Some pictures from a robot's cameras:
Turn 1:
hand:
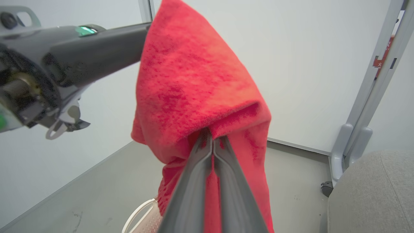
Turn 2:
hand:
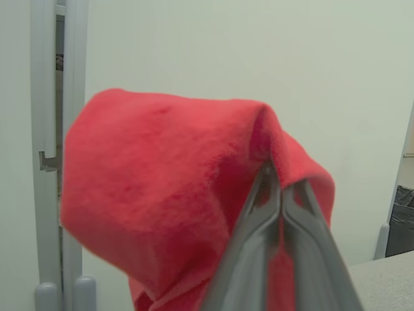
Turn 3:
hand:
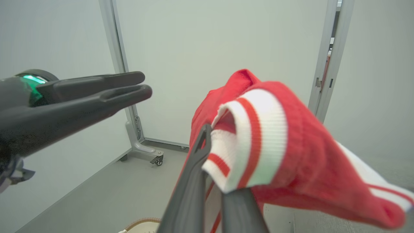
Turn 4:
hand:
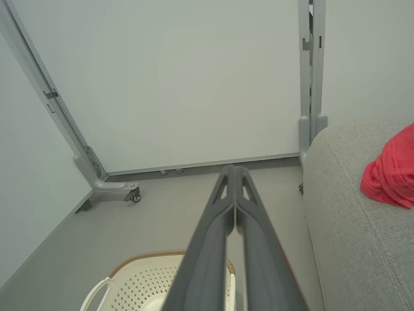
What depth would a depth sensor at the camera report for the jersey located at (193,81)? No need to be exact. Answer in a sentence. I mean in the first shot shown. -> The distance from the camera to the jersey located at (193,81) is 9 centimetres.
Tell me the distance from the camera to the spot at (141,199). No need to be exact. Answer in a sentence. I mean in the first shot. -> The camera is separated from the spot at (141,199) by 64 centimetres.
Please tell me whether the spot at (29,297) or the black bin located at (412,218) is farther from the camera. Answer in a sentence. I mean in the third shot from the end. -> Between the spot at (29,297) and the black bin located at (412,218), the object deeper in the scene is the black bin located at (412,218).
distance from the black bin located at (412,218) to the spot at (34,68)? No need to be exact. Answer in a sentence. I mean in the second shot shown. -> The real-world distance between the black bin located at (412,218) and the spot at (34,68) is approximately 118 centimetres.
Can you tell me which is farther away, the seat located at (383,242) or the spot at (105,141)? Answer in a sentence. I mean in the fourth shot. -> As for the seat located at (383,242) and the spot at (105,141), the farther away is the spot at (105,141).
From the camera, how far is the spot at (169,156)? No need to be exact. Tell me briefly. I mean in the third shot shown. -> The depth of the spot at (169,156) is 102 centimetres.
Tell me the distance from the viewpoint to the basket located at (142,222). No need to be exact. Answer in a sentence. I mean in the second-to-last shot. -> Relative to the camera, the basket located at (142,222) sits at a depth of 47 centimetres.
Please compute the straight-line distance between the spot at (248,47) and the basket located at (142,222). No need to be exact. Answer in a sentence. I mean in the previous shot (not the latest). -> The distance from the spot at (248,47) to the basket located at (142,222) is 75 centimetres.
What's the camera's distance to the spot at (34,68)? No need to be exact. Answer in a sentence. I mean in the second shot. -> The range from the camera to the spot at (34,68) is 58 centimetres.
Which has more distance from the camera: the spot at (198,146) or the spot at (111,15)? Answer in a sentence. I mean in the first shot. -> Comparing the spot at (198,146) and the spot at (111,15), the more distant object is the spot at (111,15).
